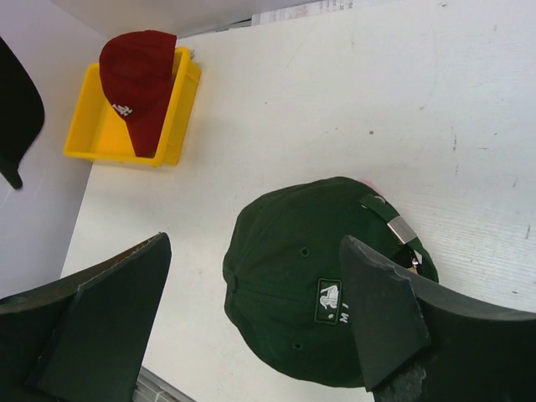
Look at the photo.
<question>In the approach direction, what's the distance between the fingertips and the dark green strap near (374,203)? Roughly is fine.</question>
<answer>9 cm</answer>
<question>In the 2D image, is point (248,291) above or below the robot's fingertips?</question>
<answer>below</answer>
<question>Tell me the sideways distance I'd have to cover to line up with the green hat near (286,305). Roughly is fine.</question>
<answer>right by 2 cm</answer>
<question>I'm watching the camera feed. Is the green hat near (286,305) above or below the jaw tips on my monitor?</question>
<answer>below</answer>
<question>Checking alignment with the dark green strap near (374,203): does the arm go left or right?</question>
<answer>right</answer>
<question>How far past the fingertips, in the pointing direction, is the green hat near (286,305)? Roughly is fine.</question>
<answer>1 cm</answer>
